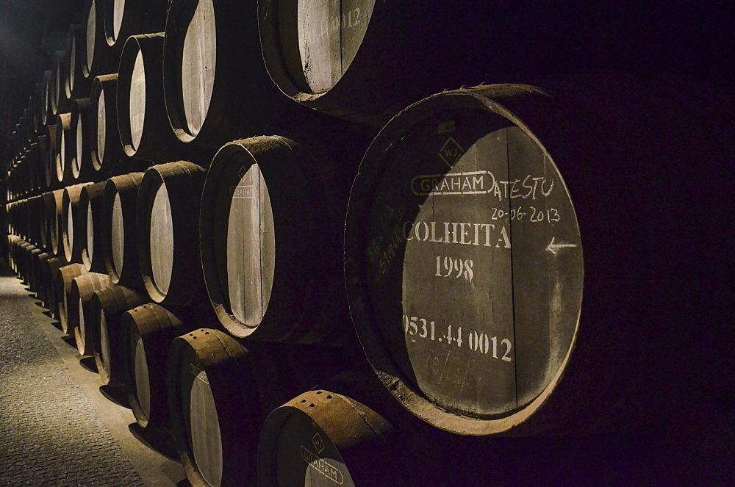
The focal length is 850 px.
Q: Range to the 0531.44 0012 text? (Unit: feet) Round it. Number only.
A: 7
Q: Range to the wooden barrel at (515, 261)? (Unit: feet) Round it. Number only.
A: 6
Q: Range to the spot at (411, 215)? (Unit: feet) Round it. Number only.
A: 7
